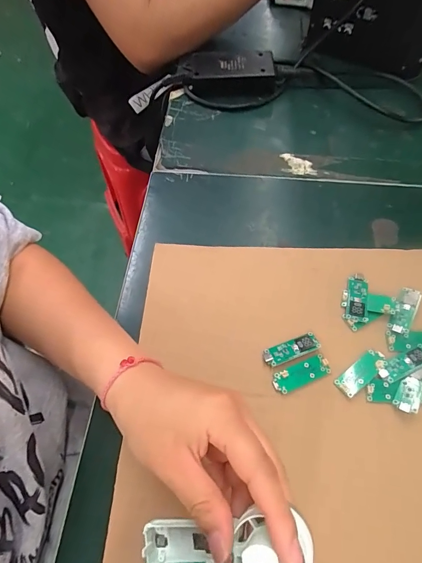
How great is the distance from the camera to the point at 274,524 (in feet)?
0.50

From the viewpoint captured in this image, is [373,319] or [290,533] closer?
[290,533]

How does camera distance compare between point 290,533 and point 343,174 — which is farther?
point 343,174

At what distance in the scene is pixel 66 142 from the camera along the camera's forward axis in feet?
5.11

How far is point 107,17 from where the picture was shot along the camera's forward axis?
0.49 m

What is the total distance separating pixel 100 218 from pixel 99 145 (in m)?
0.47

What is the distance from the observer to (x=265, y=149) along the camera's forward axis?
1.393ft

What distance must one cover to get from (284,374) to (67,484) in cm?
22.1

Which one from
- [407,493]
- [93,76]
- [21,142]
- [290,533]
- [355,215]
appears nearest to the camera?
[290,533]

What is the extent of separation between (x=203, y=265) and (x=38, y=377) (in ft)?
0.60

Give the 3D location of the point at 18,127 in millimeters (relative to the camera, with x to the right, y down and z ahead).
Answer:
(-890, -718, 1652)

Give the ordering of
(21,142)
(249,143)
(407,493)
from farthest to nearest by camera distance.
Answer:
1. (21,142)
2. (249,143)
3. (407,493)

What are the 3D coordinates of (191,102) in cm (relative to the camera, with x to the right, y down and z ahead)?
(-2.5, -24.5, 46.7)

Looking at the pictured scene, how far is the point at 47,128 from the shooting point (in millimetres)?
1595

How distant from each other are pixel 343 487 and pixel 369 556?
48 mm

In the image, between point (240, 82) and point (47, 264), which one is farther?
point (240, 82)

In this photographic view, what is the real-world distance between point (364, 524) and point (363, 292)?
7.56 inches

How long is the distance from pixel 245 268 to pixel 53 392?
0.21 meters

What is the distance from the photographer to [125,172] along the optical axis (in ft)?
2.80

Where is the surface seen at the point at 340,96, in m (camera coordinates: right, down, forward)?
(0.179, -0.253, 0.454)

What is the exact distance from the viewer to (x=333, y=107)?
1.485ft

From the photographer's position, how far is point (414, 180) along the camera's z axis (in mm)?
397

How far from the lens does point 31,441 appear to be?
0.23m
